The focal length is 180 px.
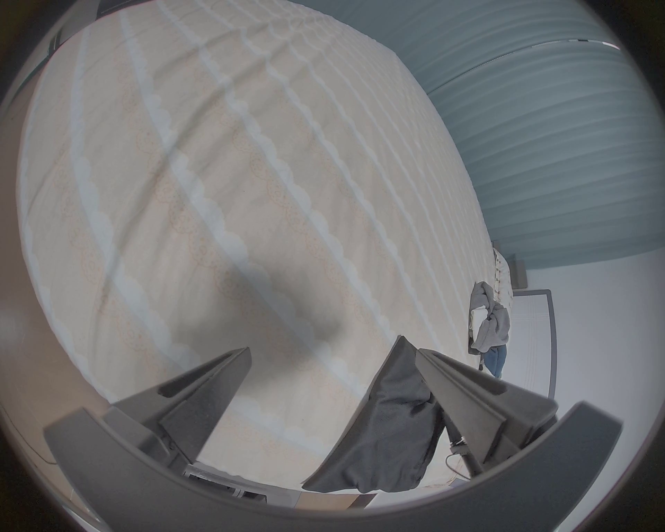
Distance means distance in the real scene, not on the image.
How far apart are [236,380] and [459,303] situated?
1.616ft

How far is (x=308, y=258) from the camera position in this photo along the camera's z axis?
15.7cm

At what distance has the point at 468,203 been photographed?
64.3cm

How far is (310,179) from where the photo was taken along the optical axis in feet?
0.549

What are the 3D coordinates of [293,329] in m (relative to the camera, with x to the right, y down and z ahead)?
(-0.030, 0.052, 0.141)

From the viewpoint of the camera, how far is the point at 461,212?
20.65 inches

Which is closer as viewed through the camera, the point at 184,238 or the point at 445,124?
the point at 184,238

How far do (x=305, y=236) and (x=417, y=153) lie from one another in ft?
1.212

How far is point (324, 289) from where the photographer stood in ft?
0.535

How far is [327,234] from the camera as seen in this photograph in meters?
0.172

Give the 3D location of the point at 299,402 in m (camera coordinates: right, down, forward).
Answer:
(-0.027, 0.119, 0.133)

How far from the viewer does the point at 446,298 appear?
0.339m

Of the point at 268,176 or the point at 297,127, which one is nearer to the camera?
the point at 268,176

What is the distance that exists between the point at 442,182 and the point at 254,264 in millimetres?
531

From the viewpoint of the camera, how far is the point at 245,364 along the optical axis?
90mm

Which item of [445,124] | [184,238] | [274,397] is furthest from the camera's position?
[445,124]

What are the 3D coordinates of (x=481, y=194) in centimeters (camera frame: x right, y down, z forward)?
(119.7, -57.2, 110.4)

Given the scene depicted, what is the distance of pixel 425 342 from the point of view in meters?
0.267

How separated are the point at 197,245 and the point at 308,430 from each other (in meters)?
0.184

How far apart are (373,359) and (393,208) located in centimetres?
20.4

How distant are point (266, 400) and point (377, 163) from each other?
0.307 metres

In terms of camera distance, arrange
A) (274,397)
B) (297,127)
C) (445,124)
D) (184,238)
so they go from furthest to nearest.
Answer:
(445,124), (297,127), (274,397), (184,238)
